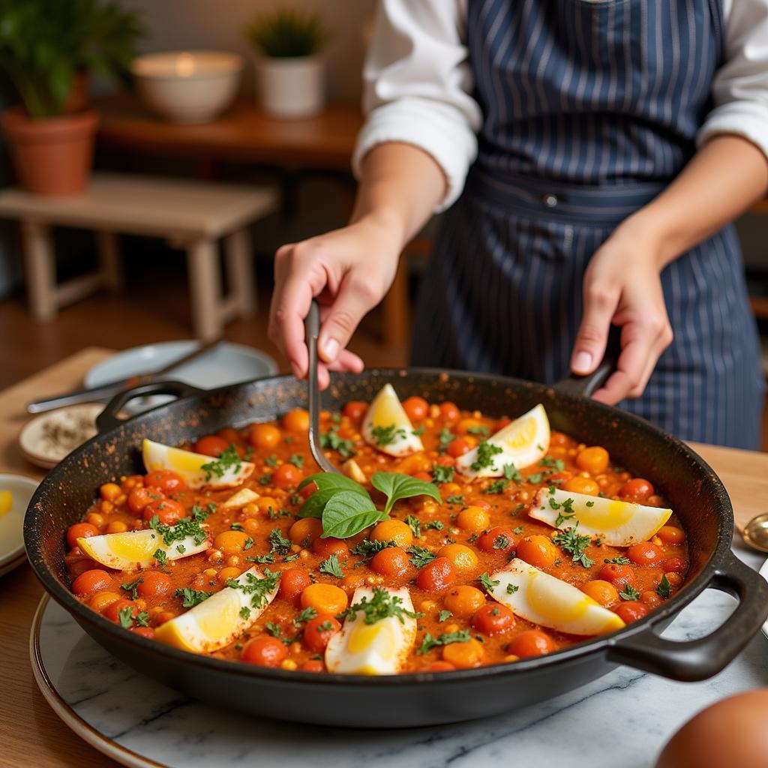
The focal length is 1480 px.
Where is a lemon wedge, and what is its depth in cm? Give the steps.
Pixel: (599, 516)
Edge pixels: (532, 505), (661, 526)
Apparent size = √((661 − 532)² + (526 − 505)²) = 131 px
Physical size ≈ 8.8 cm
Depth = focal length × physical size / apparent size = 1480 × 8.8 / 131 = 99.4 cm
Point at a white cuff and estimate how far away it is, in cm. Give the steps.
Pixel: (422, 135)
Edge pixels: (367, 118), (475, 157)
Apparent size = √((475 − 367)² + (157 − 118)²) = 115 px
Physical size ≈ 9.9 cm
Depth = focal length × physical size / apparent size = 1480 × 9.9 / 115 = 127.4 cm
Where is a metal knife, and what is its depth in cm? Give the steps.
Pixel: (116, 385)
Edge pixels: (30, 412), (222, 340)
Apparent size = √((222 − 30)² + (412 − 340)²) = 205 px
Physical size ≈ 17.2 cm
Depth = focal length × physical size / apparent size = 1480 × 17.2 / 205 = 124.2 cm
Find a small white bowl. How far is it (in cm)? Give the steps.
Pixel: (188, 83)
Edge pixels: (136, 83), (238, 83)
Apparent size = 238 − 136 = 102 px
Physical size ≈ 17.8 cm
Depth = focal length × physical size / apparent size = 1480 × 17.8 / 102 = 258.3 cm
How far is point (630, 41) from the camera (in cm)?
124.4
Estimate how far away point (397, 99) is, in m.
1.314
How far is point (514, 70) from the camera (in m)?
1.275
